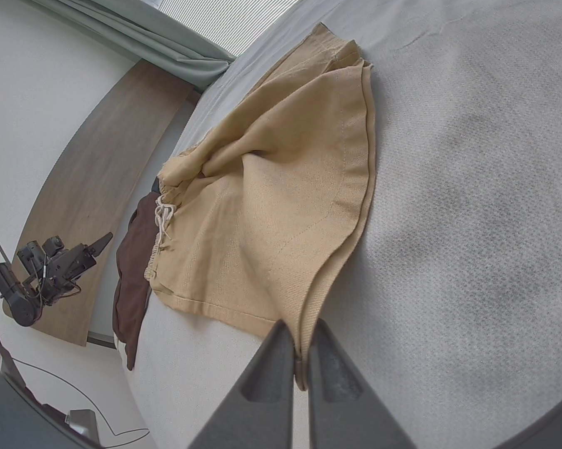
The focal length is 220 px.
Prompt: What is the distance between the camera and pixel 141,232?
Response: 48.6 centimeters

Prompt: Determine whether pixel 340,295 is positioned farther from the camera than pixel 246,45. Reply YES or NO.
Response: NO

Prompt: Which has more distance from the camera: pixel 209,356 or pixel 413,76?
Response: pixel 209,356

Prompt: In this image, which is closer: pixel 165,154 or pixel 305,16?
Response: pixel 305,16

Prompt: What's the length of the vector from pixel 165,154 to pixel 305,16?
Response: 94.4 centimeters

